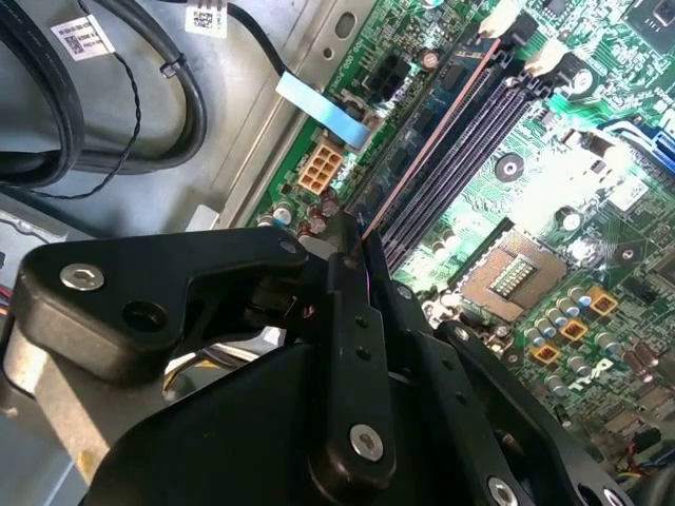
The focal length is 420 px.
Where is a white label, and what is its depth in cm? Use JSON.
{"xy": [205, 15], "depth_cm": 13.8}
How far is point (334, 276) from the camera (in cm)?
11.8
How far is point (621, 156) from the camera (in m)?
0.167
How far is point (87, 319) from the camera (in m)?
0.062
